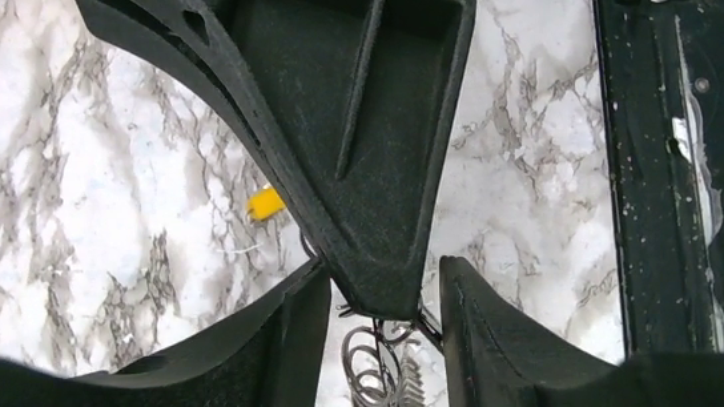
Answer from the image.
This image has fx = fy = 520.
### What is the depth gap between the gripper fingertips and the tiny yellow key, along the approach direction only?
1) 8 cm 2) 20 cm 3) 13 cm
2)

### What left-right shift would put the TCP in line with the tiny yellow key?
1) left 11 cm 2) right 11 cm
1)

